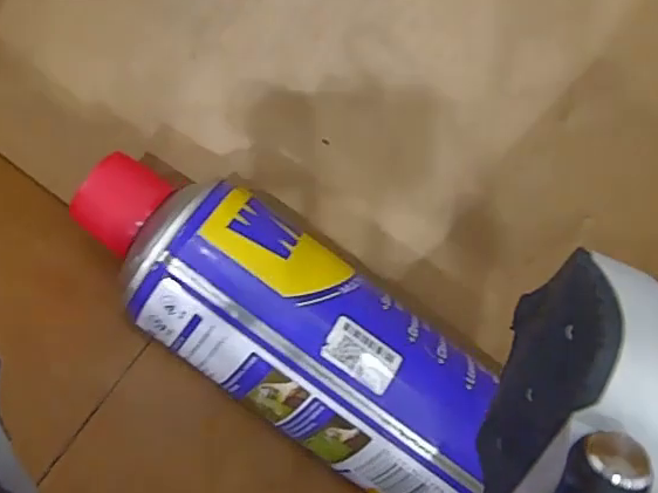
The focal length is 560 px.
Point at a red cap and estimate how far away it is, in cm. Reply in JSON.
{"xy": [121, 192], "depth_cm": 20.6}
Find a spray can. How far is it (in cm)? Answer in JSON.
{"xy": [225, 282], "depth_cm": 18.4}
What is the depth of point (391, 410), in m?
0.184
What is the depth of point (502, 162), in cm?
21.1
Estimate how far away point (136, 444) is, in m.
0.182
